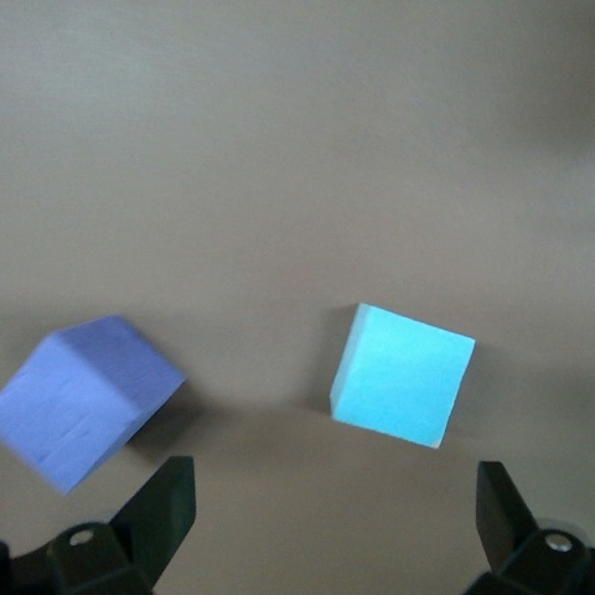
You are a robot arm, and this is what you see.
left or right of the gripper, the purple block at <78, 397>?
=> Left.
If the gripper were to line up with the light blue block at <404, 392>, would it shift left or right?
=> Right.
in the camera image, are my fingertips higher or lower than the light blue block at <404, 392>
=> Lower.
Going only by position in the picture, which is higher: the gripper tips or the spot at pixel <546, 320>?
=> The spot at pixel <546, 320>.
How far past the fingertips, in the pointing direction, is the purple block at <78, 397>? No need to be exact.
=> Roughly 72 millimeters.
